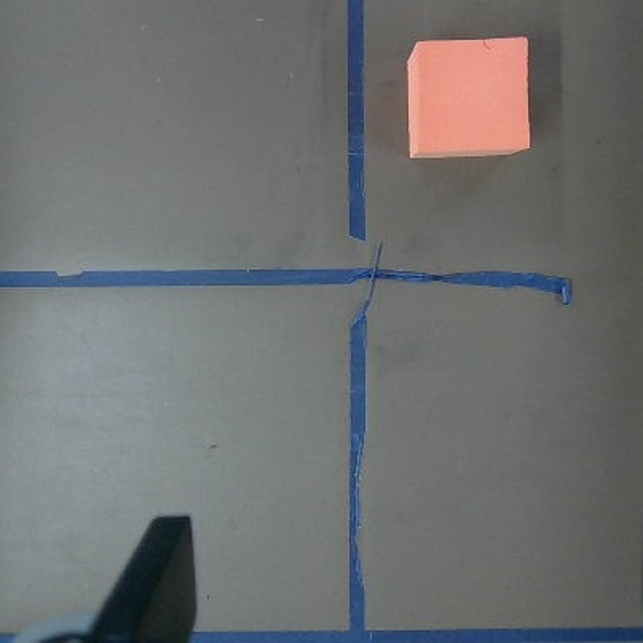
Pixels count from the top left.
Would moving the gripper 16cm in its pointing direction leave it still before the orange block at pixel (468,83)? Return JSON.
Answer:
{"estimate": true}
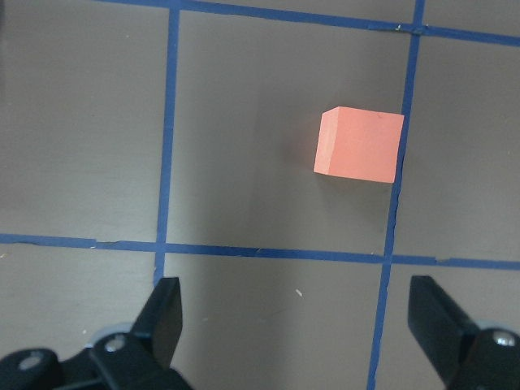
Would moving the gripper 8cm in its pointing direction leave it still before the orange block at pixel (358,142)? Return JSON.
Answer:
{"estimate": true}
